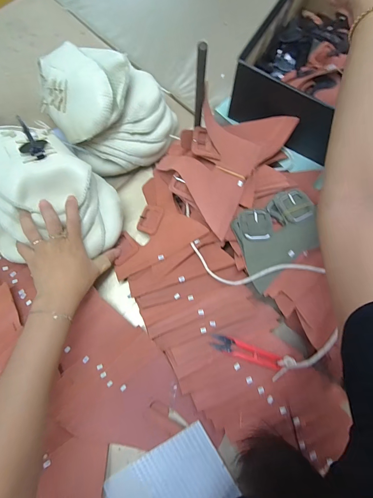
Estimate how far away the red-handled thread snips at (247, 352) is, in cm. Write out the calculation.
Edge pixels: (212, 340), (280, 366)
Real size ~ 10.2 cm
Size in the image = sqrt((280 - 212)**2 + (366 - 340)**2) = 73 px
Focal length ~ 290 px
Distance = focal length * real size / size in the image = 290 * 10.2 / 73 = 40.5 cm
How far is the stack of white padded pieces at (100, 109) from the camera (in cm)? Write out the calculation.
Edge pixels: (62, 44), (151, 164)
Real size ~ 25.0 cm
Size in the image = sqrt((151 - 62)**2 + (164 - 44)**2) = 149 px
Distance = focal length * real size / size in the image = 290 * 25.0 / 149 = 48.7 cm
